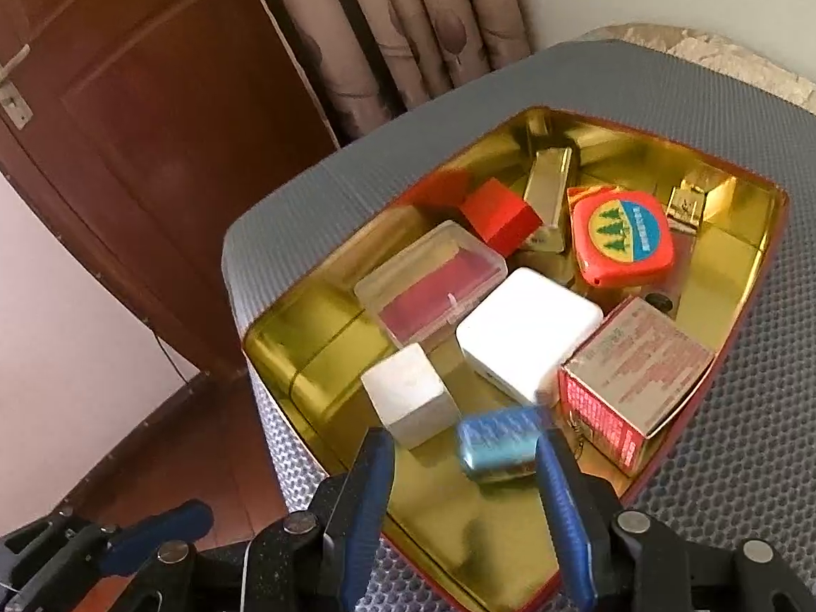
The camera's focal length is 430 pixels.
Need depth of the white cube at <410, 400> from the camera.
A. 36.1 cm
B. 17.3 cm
B.
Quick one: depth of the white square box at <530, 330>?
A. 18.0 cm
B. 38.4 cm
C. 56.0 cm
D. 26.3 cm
A.
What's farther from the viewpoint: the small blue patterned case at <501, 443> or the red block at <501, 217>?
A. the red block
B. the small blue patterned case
A.
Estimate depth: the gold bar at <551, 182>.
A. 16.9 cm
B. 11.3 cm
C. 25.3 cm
C.
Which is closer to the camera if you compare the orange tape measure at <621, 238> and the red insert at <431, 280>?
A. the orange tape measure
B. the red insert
A.
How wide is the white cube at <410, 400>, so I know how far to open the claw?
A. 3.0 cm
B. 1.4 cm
A.
